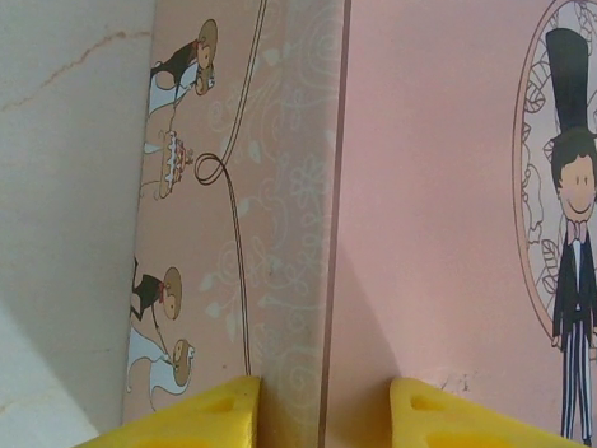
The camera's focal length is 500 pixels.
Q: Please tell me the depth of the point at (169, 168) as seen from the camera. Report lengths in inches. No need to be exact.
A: About 5 inches from the camera.
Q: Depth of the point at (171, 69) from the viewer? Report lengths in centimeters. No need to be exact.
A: Its depth is about 13 centimeters.
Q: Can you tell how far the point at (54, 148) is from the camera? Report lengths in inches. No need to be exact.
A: The camera is 5 inches from the point at (54, 148).
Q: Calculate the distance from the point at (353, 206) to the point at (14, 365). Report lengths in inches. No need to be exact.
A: 4 inches
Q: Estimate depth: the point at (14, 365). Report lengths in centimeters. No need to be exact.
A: 13 centimeters or so.
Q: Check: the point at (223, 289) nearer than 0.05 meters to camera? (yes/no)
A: no
